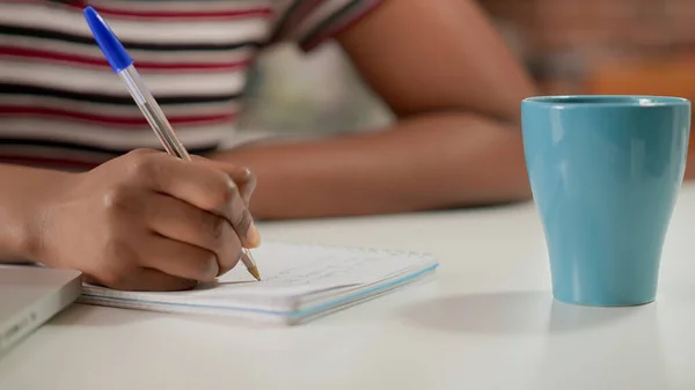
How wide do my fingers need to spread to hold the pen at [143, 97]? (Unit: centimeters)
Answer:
0.8 centimeters
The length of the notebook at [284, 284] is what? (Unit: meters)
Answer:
0.169 meters
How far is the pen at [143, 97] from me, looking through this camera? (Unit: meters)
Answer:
0.707 meters
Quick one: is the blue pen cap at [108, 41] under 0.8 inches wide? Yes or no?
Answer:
Yes
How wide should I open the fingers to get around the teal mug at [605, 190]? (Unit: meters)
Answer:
0.091 meters
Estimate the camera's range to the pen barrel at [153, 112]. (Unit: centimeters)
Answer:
70.7 centimeters
